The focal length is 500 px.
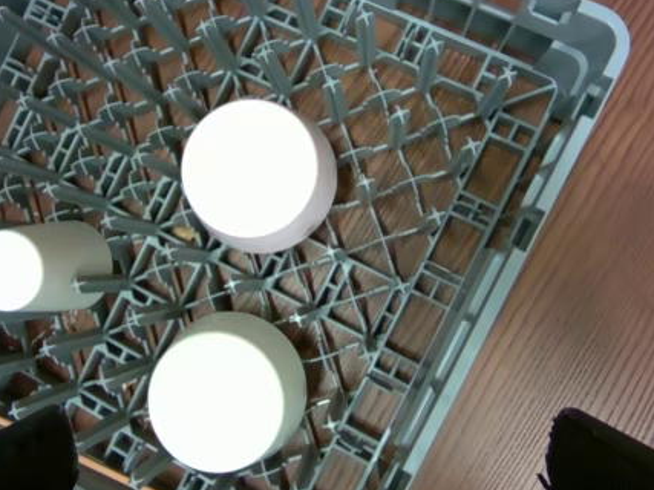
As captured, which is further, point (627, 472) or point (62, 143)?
point (62, 143)

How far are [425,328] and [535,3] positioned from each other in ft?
0.829

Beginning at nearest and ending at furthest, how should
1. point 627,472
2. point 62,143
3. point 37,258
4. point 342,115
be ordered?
point 627,472 < point 37,258 < point 342,115 < point 62,143

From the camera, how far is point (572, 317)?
414 millimetres

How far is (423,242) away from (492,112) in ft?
0.397

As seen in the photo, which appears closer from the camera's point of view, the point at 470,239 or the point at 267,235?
the point at 267,235

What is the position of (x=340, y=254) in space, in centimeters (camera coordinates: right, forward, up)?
(1.1, 41.4, -0.8)

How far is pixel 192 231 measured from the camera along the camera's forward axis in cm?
43.1

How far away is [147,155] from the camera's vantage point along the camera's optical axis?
0.420 meters

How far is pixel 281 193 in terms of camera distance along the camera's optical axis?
0.344 m

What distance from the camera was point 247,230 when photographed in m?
0.348

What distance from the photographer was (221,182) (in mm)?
349

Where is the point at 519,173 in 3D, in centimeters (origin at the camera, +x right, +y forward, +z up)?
(15.7, 41.0, 5.8)

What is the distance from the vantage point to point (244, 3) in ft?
1.362

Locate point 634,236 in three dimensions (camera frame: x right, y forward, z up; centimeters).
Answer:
(25.0, 41.1, 0.7)

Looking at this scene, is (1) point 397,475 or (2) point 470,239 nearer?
(1) point 397,475

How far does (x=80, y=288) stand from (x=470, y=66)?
1.181 feet

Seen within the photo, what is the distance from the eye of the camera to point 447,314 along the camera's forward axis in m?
0.406

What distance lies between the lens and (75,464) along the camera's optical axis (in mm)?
96

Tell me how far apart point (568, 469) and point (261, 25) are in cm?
42.7

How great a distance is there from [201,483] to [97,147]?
12.25 inches

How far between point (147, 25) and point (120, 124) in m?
0.093

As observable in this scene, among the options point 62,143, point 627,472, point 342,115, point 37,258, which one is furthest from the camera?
point 62,143
